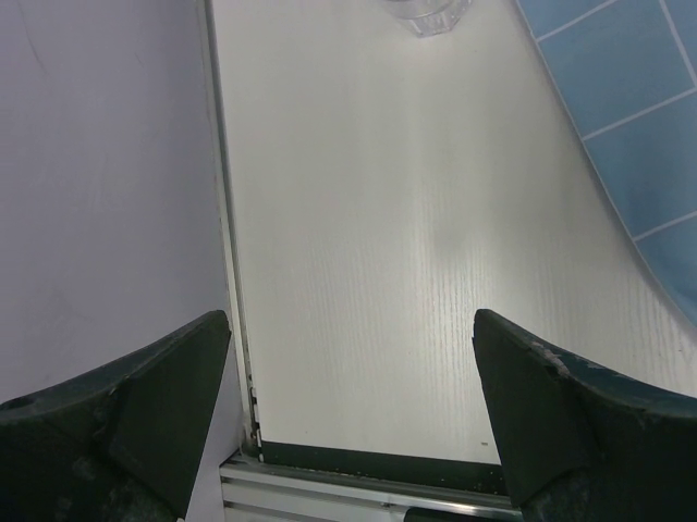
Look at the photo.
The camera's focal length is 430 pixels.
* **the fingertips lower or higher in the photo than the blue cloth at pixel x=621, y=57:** lower
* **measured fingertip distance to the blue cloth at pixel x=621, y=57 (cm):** 30.2
